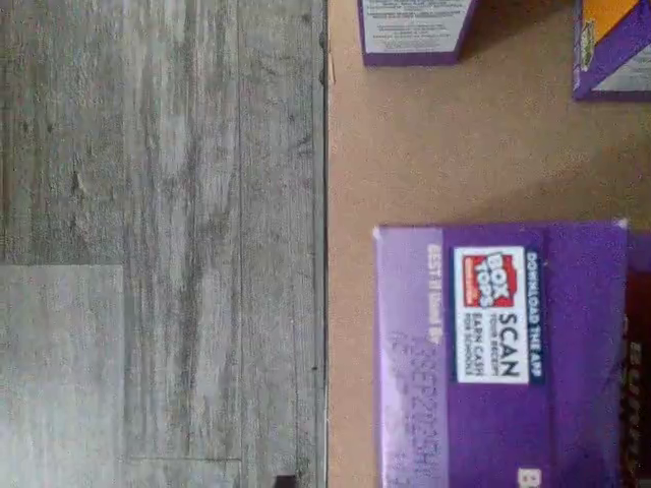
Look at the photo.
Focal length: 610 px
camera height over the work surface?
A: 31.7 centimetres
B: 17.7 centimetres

A

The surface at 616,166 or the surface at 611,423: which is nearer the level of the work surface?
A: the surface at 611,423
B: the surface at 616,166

B

